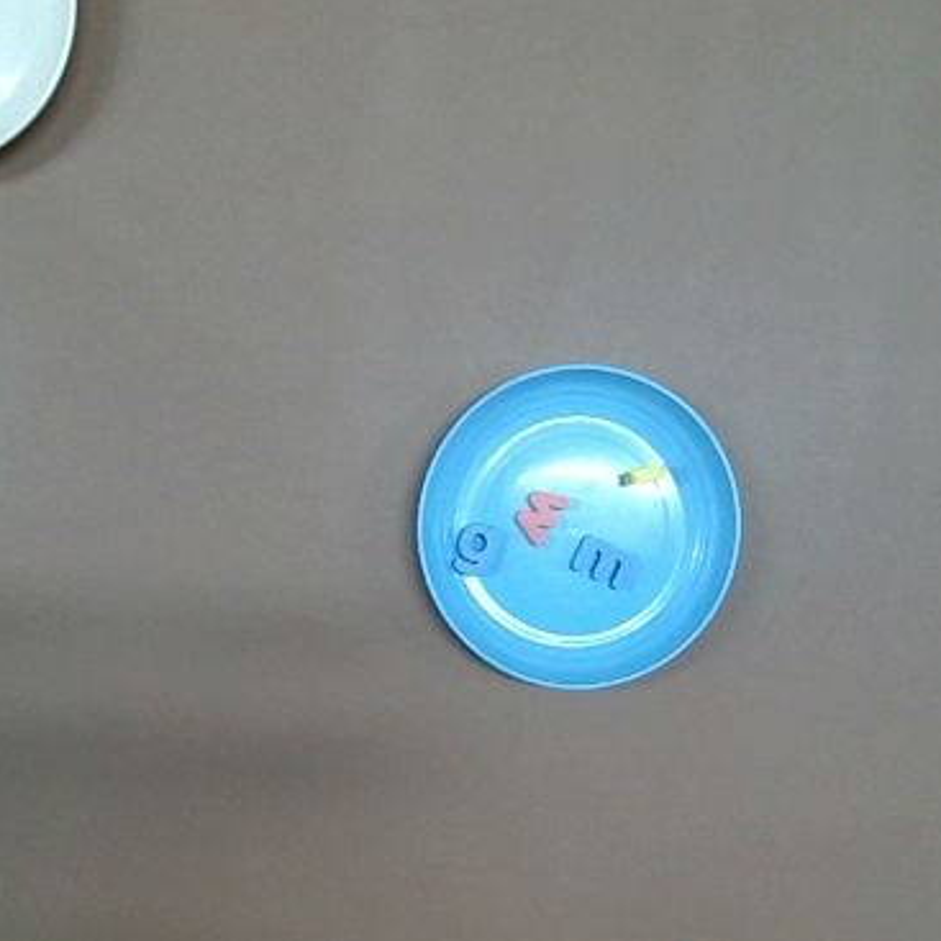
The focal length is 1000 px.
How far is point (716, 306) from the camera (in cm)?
61.2
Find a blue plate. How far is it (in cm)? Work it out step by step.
Pixel: (580, 508)
Endpoints: (579, 367), (579, 688)
Size in pixels = 688 - 367 = 321 px
True size: about 19.6 cm
Distance = focal length * true size / size in pixels = 1000 * 19.6 / 321 = 61.1 cm
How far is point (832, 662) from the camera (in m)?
0.638
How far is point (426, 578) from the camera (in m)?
0.606
